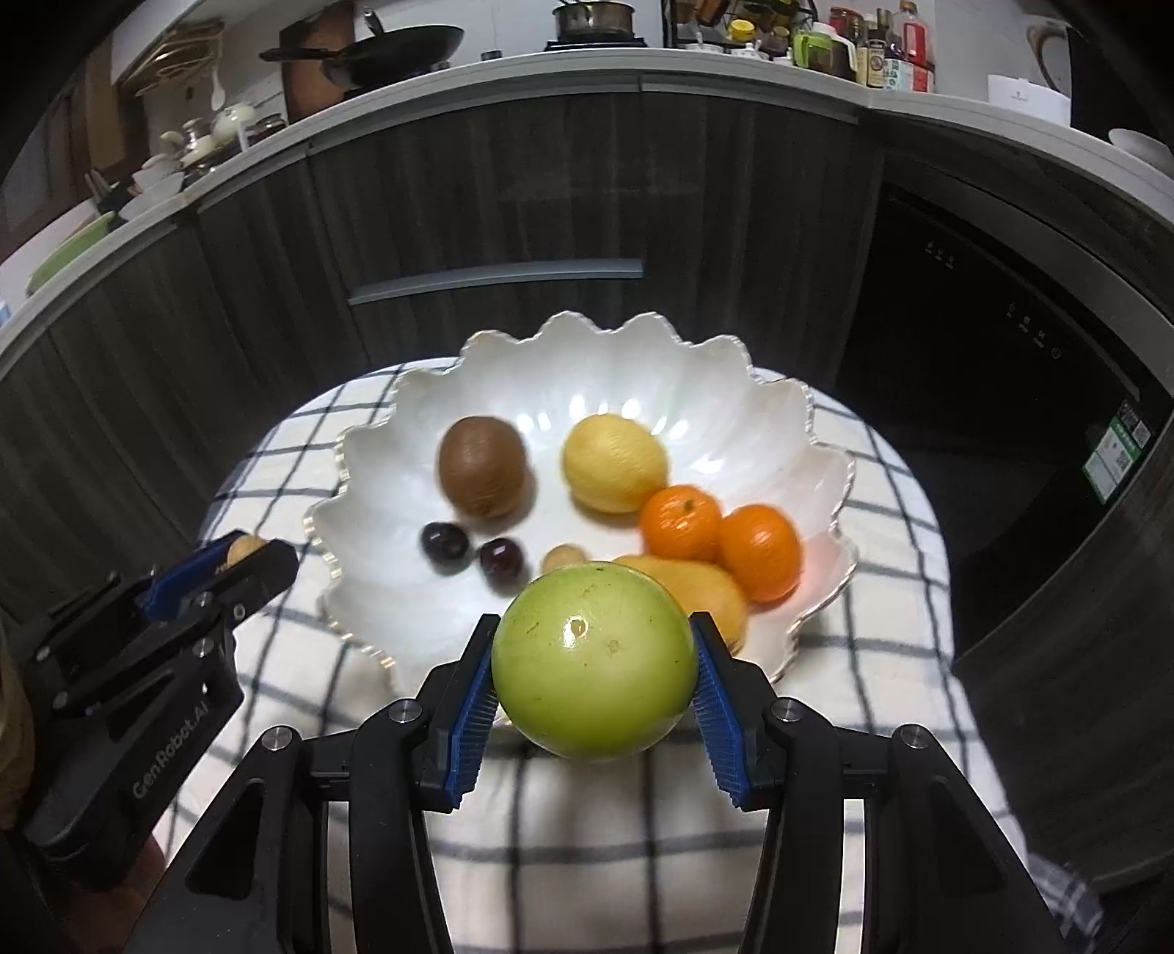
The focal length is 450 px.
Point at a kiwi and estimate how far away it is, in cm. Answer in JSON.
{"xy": [482, 464], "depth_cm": 24.4}
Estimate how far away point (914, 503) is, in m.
0.271
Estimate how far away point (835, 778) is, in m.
0.053
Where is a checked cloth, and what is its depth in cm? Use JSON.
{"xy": [879, 530], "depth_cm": 25.9}
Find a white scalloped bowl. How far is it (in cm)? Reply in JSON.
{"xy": [409, 468], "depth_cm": 27.6}
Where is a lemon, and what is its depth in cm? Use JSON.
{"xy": [615, 461], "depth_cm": 23.6}
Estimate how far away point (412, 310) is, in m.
0.782
